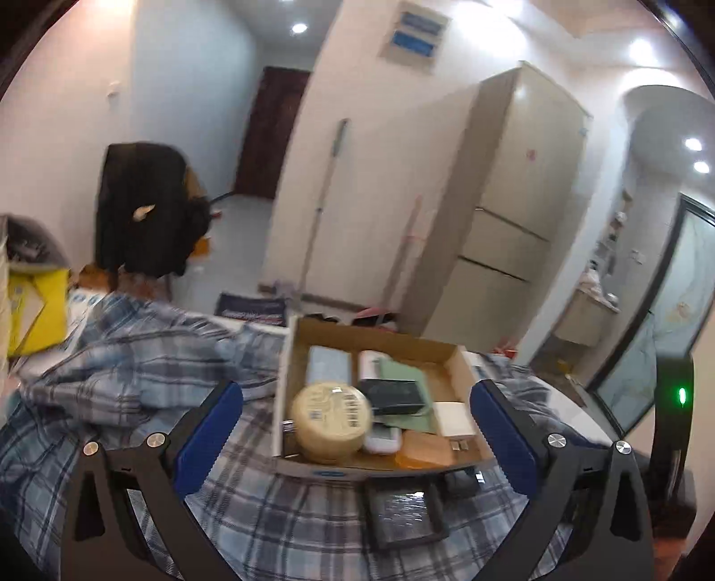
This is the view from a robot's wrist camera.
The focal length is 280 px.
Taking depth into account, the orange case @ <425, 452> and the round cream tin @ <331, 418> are 11 cm apart.
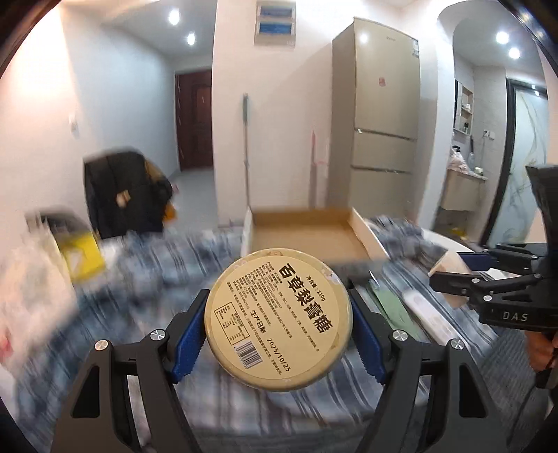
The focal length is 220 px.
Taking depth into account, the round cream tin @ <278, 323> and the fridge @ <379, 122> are 142 cm apart.
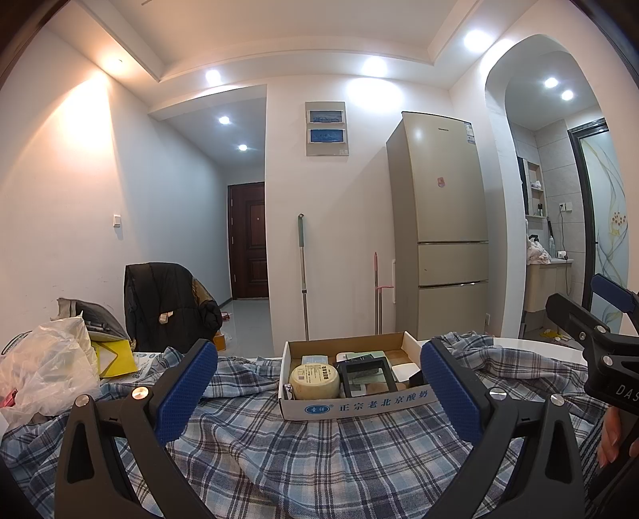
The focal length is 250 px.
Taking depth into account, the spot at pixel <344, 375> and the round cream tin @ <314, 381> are 5 cm apart.
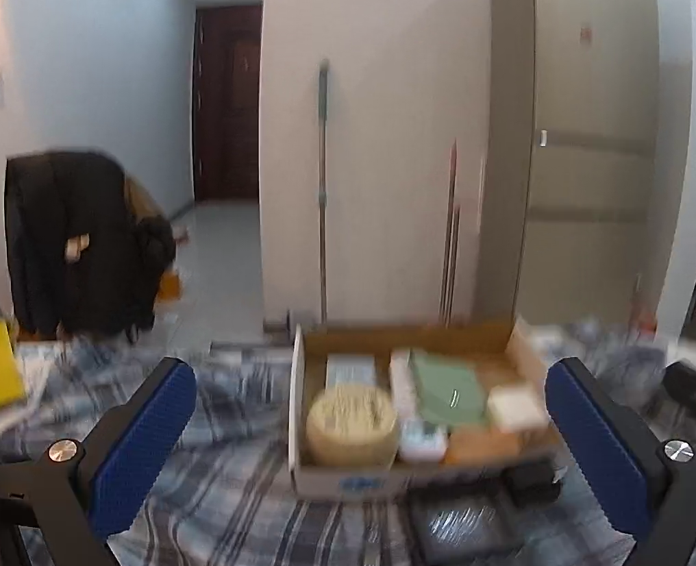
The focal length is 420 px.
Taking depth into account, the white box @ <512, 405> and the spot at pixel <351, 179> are 142 cm apart.
